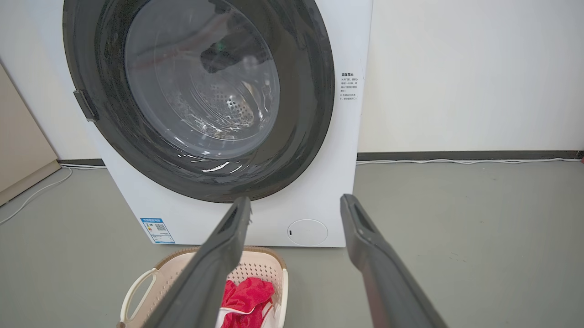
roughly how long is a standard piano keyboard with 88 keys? A full 88-key piano keyboard is about 1.2 meters long.
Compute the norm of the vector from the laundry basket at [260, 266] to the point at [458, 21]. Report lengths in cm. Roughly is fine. 111 cm
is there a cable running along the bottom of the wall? Yes, a thin white one.
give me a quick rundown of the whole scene A white front-loading washing machine with a dark round door stands against a pale wall on a grey-green floor. In front of it is a light-colored basket with red and white fabric inside. Two dark gripper fingers reach in from the bottom of the view.
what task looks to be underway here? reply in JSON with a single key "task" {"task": "doing laundry"}
